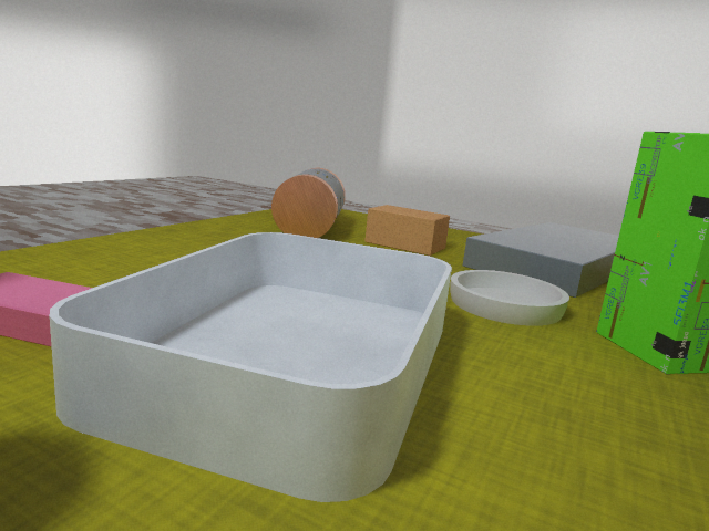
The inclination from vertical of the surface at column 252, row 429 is 0°.
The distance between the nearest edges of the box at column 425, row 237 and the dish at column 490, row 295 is 98 mm.
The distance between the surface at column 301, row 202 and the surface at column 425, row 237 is 129 mm.
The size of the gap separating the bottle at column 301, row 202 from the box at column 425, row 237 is 31 mm.
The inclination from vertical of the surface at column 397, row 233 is 0°.
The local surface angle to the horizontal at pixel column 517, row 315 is 80°.
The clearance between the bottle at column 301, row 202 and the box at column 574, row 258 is 132 mm.
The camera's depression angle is 15°.
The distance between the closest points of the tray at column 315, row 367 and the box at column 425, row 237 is 171 mm.
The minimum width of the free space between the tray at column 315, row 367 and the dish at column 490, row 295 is 33 mm.
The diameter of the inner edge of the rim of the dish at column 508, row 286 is 74 mm.
